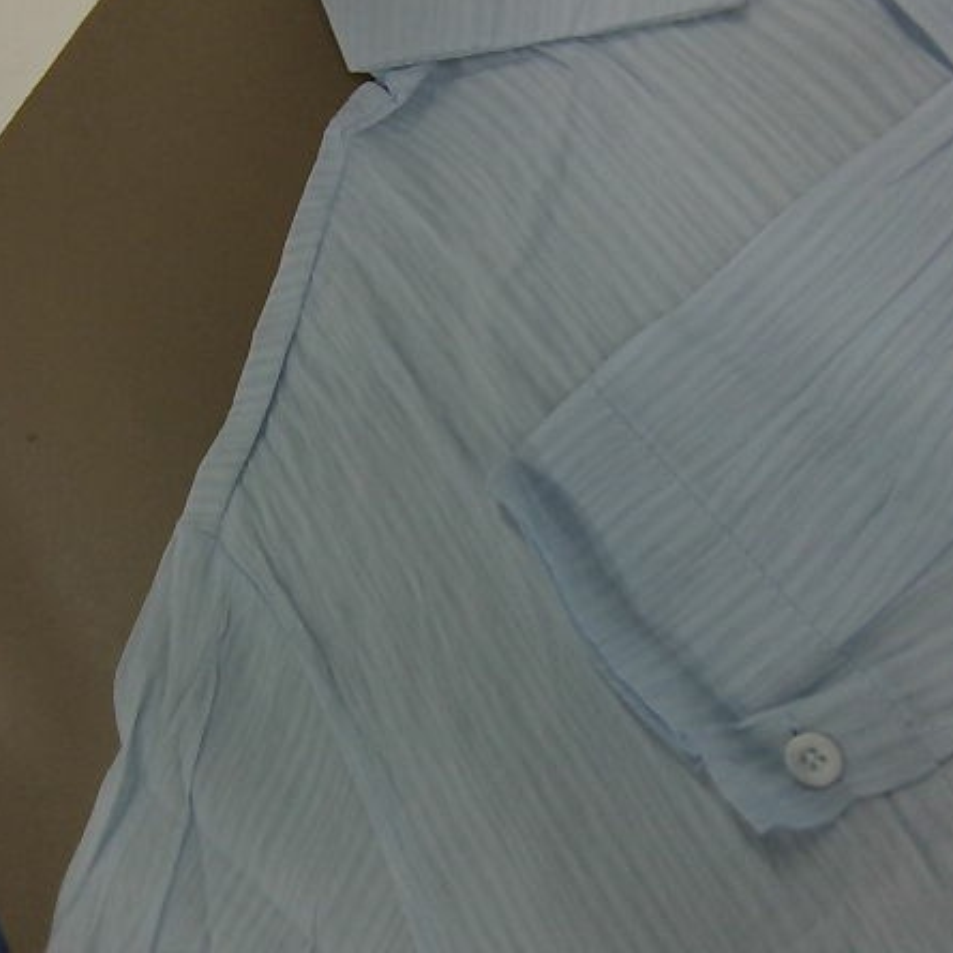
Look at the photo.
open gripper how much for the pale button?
1.2 centimetres or so.
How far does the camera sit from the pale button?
About 23.1 centimetres from the camera.
